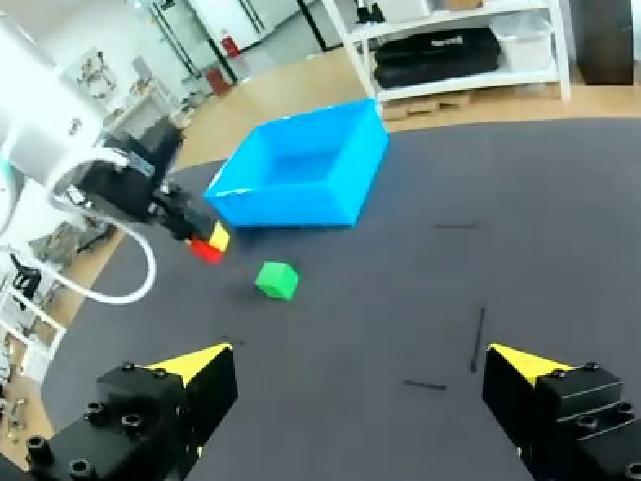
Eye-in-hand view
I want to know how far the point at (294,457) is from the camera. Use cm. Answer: 25.8 centimeters.
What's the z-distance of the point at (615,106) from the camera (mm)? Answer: 1136 millimeters.
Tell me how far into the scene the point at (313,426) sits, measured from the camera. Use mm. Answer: 270 millimeters.
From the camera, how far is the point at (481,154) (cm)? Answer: 37.5 centimeters.
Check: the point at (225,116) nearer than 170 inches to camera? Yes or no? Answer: Yes.
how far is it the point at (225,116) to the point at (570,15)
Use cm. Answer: 323.4 centimeters.
